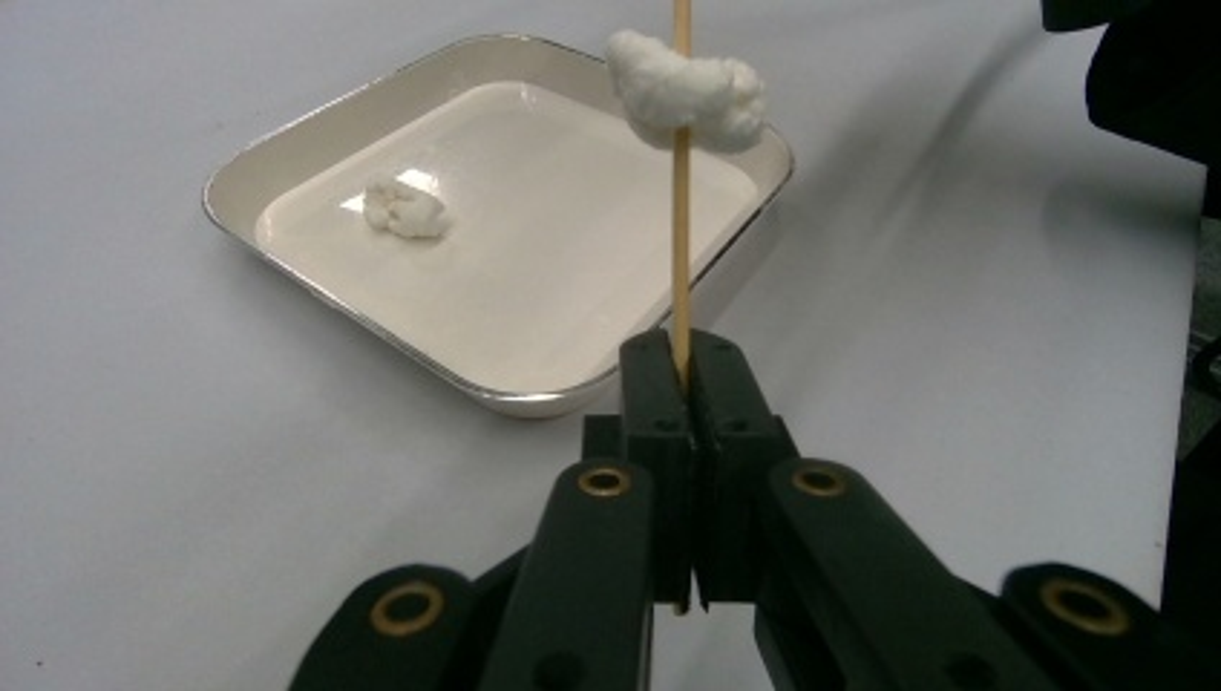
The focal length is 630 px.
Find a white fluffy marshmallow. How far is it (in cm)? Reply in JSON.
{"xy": [404, 211], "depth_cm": 19.6}
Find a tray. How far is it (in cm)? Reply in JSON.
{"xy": [511, 300], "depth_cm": 18.7}
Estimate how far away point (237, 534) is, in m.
0.14
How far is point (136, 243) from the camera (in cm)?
19.9
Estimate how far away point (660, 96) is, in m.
0.08
